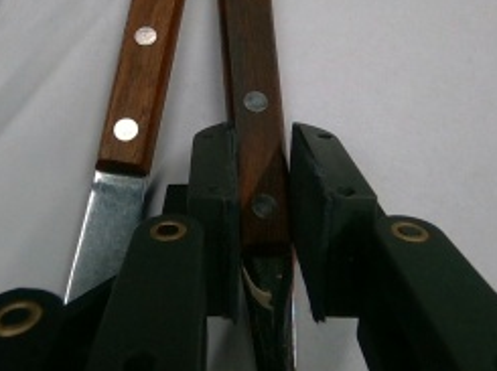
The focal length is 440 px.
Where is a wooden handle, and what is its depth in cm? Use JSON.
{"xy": [134, 110], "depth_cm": 11.0}
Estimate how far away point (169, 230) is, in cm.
7.0
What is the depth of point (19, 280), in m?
0.101
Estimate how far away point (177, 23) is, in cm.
12.3
